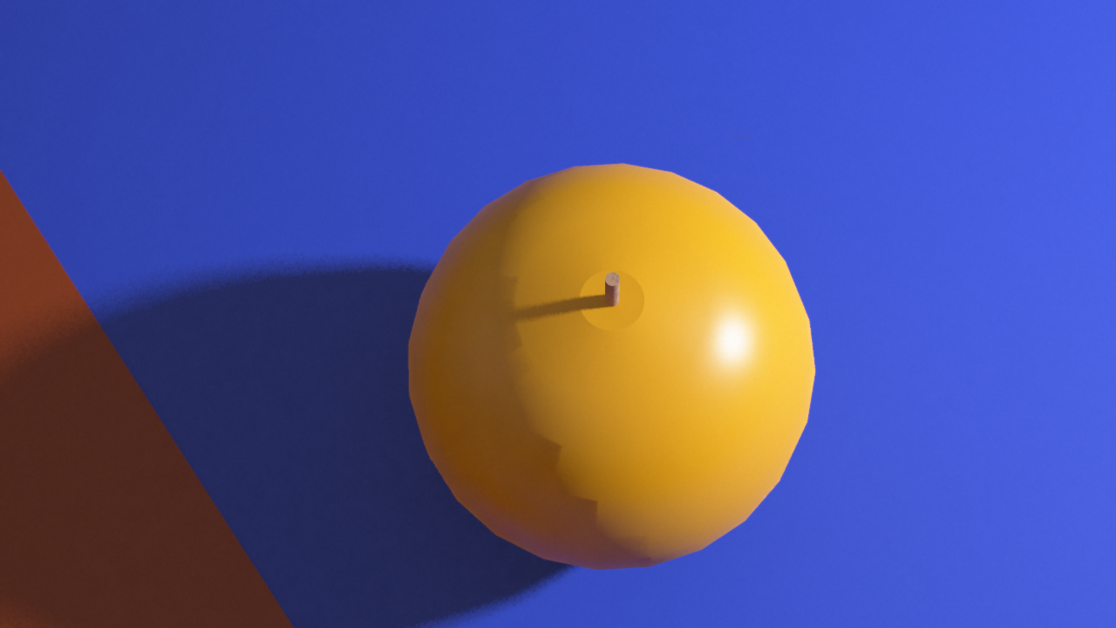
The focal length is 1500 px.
Input: How far away does the spot at pixel column 999, row 286 sit from the point where this was shot (metres)? Digits only.
Output: 0.344
Input: What's the depth to the spot at pixel column 521, row 516 (metres)? Digits only.
Output: 0.277
Input: Length of the straight line joining the spot at pixel column 649, row 467 and the spot at pixel column 999, row 286 (metres)? Digits only.
Output: 0.121
Input: How much distance separates the camera from the spot at pixel column 803, row 453 (metres)? Digits only.
Output: 0.332
Input: Distance of the spot at pixel column 649, row 467 from the lens (metres)? Digits only.
Output: 0.265
Input: I want to know how far the spot at pixel column 769, row 243 is from the camera. Use metres. Digits only.
Output: 0.291
Input: What distance is there between the spot at pixel column 521, row 516 and the spot at pixel column 769, row 243 (metres)? Digits only.
Output: 0.071
